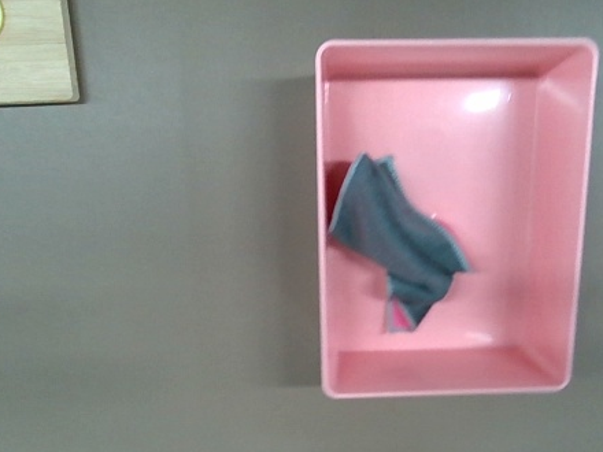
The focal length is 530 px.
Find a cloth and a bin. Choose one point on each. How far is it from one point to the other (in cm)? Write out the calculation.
Cloth: at (395, 239), depth ≈ 56.1 cm
Bin: at (443, 377), depth ≈ 54.6 cm
Gap across the image ≈ 15.1 cm
Depth gap = 56.1 − 54.6 = 1.5 cm
Straight-line distance = √(gap across the image² + depth gap²) = √(15.1² + 1.5²) = 15.2 cm
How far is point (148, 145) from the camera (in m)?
0.552
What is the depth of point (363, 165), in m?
0.545
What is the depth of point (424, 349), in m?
0.619
